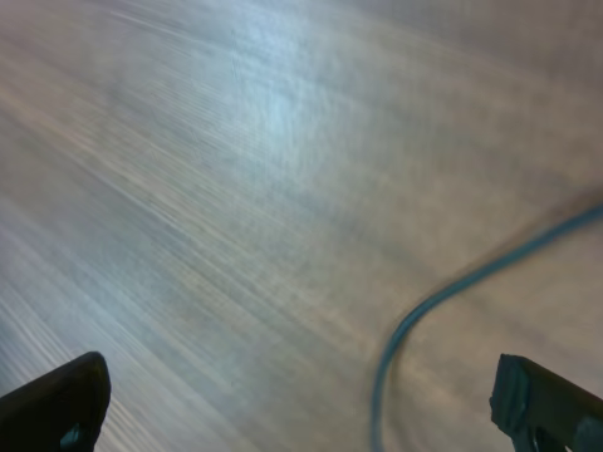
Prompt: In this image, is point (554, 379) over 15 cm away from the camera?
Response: No.

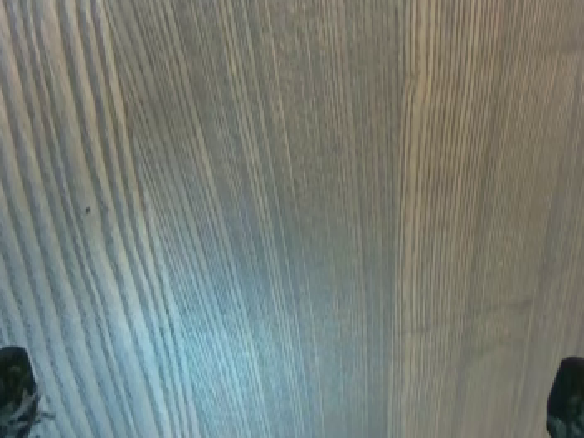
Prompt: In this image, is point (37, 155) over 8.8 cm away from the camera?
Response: Yes.

